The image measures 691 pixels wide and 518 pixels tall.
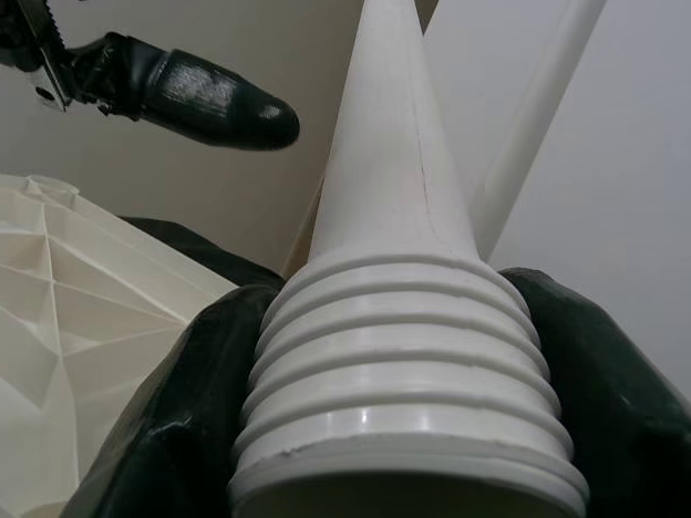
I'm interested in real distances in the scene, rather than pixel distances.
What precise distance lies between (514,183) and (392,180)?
0.528m

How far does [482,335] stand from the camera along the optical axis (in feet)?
0.202

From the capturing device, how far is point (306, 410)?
56 mm

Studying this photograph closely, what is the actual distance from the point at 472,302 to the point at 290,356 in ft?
0.089

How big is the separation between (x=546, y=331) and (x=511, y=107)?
0.561 metres

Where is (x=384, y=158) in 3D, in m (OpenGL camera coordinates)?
(0.008, 0.021, -0.095)

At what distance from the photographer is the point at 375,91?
0.116 meters

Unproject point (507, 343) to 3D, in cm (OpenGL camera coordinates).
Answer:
(2.3, -1.2, -6.3)

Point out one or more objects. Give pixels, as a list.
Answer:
- threads (398, 346)

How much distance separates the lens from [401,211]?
0.080 metres

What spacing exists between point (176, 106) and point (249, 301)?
106 millimetres

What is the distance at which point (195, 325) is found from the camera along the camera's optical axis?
7.1cm

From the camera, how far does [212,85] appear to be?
15.5 cm

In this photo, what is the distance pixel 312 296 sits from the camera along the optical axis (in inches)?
2.62

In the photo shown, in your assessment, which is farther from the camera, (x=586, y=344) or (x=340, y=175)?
(x=340, y=175)

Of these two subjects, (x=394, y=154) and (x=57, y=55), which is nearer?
(x=394, y=154)

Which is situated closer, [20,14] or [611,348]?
[611,348]

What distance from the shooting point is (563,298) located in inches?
2.91
